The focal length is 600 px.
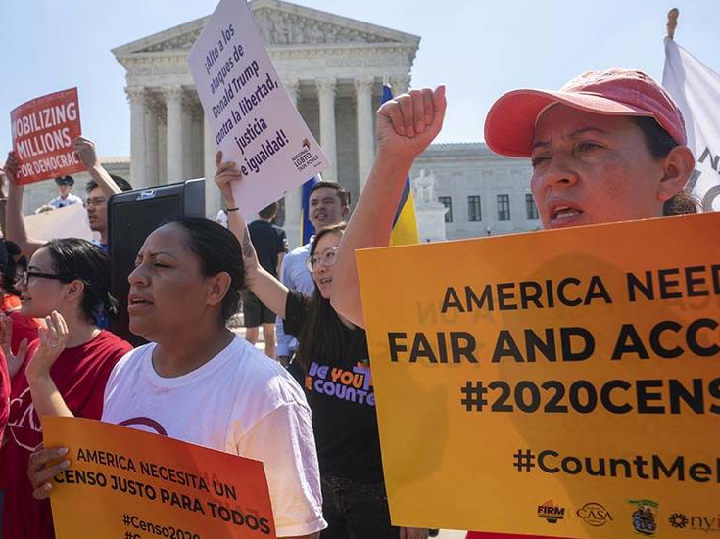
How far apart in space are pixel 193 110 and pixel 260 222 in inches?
1588

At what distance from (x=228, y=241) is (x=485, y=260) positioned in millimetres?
1302

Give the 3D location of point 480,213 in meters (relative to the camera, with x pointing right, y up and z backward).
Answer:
(10.52, 4.84, -52.78)

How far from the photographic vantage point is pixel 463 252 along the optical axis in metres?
1.09

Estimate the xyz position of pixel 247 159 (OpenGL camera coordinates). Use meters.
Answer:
(-0.61, 0.59, -3.30)

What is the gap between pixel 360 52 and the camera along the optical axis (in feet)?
139

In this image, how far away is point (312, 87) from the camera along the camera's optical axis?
43314mm

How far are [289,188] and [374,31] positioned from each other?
1675 inches

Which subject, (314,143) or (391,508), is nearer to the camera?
(391,508)

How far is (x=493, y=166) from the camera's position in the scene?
172 feet

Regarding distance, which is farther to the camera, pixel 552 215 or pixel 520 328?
pixel 552 215

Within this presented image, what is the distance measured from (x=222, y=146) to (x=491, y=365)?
2741mm

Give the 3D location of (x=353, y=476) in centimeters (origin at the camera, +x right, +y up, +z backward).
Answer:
(-3, -91, -262)

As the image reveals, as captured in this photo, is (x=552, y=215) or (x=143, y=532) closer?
(x=552, y=215)

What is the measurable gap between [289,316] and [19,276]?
2161 millimetres

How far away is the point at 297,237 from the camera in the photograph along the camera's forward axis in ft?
129

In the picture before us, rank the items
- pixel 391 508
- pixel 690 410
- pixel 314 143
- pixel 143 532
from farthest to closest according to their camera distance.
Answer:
pixel 314 143, pixel 143 532, pixel 391 508, pixel 690 410

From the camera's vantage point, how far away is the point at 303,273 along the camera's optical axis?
5.18 metres

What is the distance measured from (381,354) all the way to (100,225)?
404cm

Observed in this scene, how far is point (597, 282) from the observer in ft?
3.28

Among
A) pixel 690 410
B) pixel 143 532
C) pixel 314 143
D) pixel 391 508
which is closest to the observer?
pixel 690 410

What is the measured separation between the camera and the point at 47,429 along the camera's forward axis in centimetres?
168

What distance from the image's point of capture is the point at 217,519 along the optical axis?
1400 millimetres
